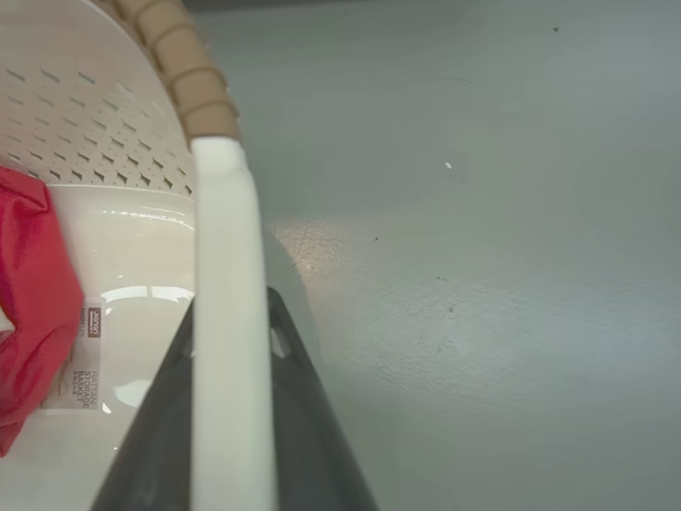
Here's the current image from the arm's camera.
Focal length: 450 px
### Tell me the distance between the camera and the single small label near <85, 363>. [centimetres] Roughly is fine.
20 cm

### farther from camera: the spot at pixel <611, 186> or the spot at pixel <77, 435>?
the spot at pixel <611, 186>

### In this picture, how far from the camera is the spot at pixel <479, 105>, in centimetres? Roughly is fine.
23 cm

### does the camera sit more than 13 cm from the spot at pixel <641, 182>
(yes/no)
yes

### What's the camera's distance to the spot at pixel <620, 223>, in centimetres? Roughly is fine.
23 cm

